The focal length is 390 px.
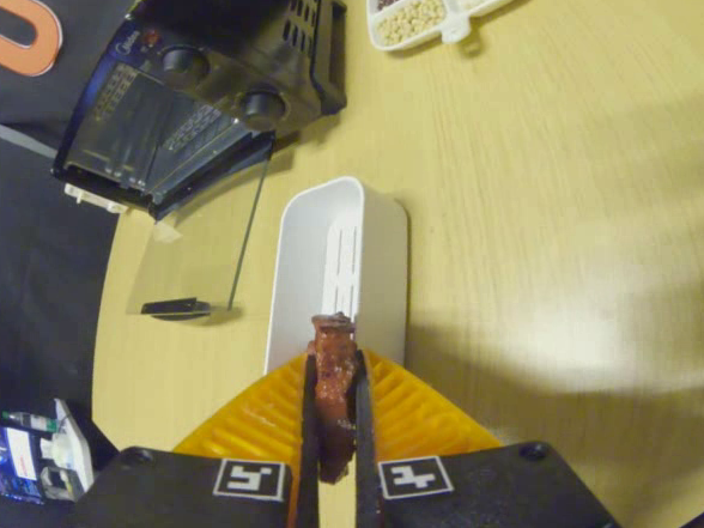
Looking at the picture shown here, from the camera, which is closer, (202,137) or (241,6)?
(241,6)

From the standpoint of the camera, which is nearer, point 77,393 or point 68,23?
point 68,23

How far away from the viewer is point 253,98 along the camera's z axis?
25.7 cm

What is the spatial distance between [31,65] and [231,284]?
822 millimetres

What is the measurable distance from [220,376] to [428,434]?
0.28 meters

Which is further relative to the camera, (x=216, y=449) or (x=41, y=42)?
(x=41, y=42)

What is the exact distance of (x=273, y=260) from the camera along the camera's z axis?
31.5 centimetres

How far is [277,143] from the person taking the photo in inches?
14.56

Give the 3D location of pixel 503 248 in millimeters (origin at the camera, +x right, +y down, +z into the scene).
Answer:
(77, -7, 185)

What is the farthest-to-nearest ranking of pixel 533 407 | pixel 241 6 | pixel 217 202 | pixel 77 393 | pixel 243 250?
pixel 77 393, pixel 217 202, pixel 243 250, pixel 241 6, pixel 533 407

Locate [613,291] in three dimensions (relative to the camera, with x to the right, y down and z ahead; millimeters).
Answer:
(115, 19, 141)

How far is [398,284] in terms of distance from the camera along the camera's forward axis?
20.6 centimetres

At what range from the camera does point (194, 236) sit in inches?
17.27

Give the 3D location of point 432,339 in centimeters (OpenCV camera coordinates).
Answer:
(4.2, 4.7, 19.8)

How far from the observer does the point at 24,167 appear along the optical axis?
789mm

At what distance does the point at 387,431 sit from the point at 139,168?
20.10 inches

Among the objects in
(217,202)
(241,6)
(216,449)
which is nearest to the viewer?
(216,449)

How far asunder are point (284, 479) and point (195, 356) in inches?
13.24

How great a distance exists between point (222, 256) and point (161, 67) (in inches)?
8.72

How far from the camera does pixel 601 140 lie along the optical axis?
0.16 meters

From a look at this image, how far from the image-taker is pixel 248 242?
0.35 m

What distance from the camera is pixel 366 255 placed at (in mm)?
185

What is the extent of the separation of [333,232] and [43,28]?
0.83 m
